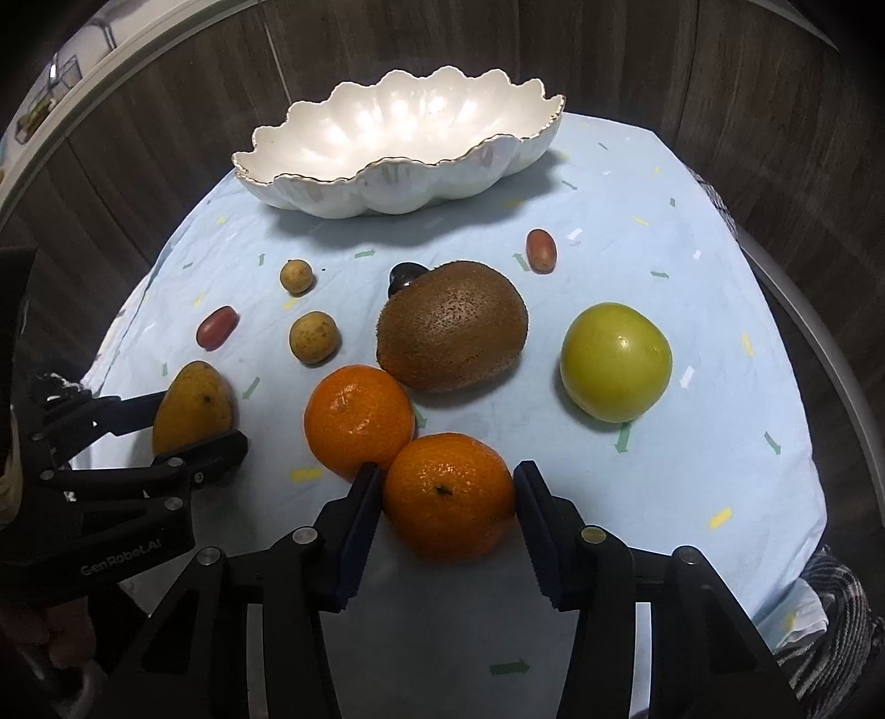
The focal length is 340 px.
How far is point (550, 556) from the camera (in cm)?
7.3
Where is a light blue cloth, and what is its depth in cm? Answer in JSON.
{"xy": [714, 470], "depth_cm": 11.9}
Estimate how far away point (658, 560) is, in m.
0.067
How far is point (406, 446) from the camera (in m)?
0.118
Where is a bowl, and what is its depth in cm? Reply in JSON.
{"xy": [394, 146], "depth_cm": 28.3}
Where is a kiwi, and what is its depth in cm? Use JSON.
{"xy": [456, 328], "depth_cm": 12.0}
